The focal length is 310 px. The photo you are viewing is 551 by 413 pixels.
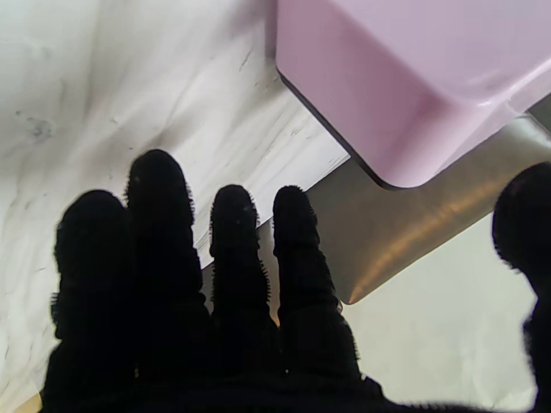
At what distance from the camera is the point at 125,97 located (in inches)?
5.79

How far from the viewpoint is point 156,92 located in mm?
157

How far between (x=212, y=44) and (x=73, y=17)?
67 mm

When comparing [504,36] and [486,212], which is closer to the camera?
[504,36]

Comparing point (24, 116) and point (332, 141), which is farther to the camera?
point (332, 141)

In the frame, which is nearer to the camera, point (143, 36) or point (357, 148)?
point (143, 36)

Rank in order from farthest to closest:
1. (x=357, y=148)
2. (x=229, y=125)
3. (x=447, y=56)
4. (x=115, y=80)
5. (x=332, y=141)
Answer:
(x=332, y=141)
(x=229, y=125)
(x=357, y=148)
(x=115, y=80)
(x=447, y=56)

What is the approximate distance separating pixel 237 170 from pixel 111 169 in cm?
13.2

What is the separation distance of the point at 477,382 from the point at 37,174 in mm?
550

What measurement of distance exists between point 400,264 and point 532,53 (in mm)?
417

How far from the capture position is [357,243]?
1.667ft

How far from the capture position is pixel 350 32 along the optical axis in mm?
127

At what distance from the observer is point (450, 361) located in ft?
1.49

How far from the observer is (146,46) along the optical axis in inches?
5.23

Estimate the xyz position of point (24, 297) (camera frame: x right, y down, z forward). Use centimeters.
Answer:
(-20.7, 7.5, 23.6)

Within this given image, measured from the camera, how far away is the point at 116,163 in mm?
179

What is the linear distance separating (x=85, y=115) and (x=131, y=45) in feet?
0.13

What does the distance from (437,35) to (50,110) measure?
156 mm

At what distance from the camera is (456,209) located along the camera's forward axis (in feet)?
1.62

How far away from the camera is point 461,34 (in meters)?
0.12

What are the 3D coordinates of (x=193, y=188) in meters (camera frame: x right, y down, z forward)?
(-0.072, -0.016, 0.266)

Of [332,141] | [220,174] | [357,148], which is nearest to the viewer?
[357,148]

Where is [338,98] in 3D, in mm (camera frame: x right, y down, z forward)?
(30, -52, 157)
